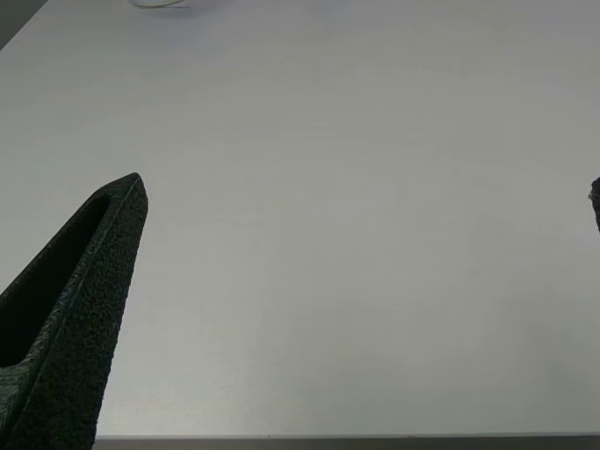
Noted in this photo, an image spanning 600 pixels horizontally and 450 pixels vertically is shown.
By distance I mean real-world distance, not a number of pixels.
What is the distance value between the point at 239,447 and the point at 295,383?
3.2 centimetres

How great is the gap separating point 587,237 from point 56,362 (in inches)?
10.47

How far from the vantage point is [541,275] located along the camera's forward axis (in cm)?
26.3

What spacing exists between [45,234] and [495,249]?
234 millimetres

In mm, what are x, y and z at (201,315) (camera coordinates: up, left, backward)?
(-41, 44, -262)

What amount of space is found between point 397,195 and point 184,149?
0.445ft

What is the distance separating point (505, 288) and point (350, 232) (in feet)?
0.266

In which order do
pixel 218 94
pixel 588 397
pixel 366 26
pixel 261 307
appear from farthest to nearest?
pixel 366 26 → pixel 218 94 → pixel 261 307 → pixel 588 397

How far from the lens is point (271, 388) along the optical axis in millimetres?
233

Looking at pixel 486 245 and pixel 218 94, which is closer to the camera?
pixel 486 245

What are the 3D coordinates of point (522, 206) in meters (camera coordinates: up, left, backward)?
(0.010, -0.120, -0.297)

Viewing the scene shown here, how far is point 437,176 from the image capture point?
0.320 metres

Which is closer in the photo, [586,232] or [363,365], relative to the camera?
[363,365]

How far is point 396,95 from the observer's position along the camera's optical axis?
38.5cm

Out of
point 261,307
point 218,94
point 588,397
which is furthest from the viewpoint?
point 218,94

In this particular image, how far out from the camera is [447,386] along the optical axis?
22.7 centimetres

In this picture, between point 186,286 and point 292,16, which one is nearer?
point 186,286

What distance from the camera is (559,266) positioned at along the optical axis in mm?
266

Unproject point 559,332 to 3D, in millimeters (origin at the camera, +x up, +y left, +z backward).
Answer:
(-46, -112, -240)

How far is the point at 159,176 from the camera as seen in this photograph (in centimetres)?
33.6

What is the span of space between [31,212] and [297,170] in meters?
0.149

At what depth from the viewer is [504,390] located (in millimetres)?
223

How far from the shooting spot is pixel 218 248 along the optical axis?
0.956 feet
